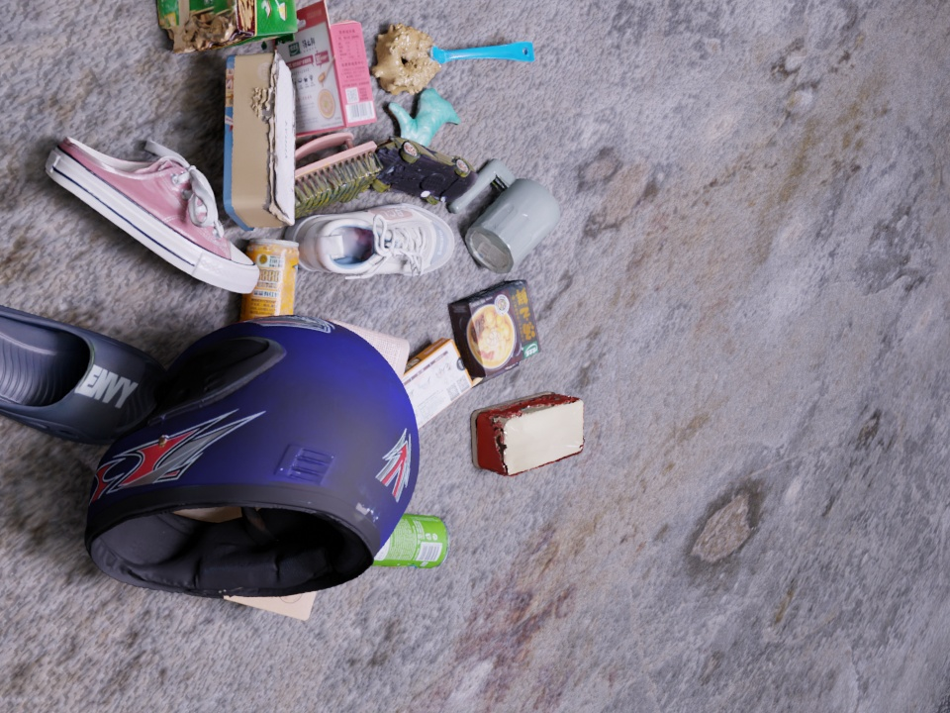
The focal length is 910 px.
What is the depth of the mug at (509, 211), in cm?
119.1
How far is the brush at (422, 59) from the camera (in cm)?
112.5
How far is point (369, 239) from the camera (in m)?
1.022
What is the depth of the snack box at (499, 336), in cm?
122.3
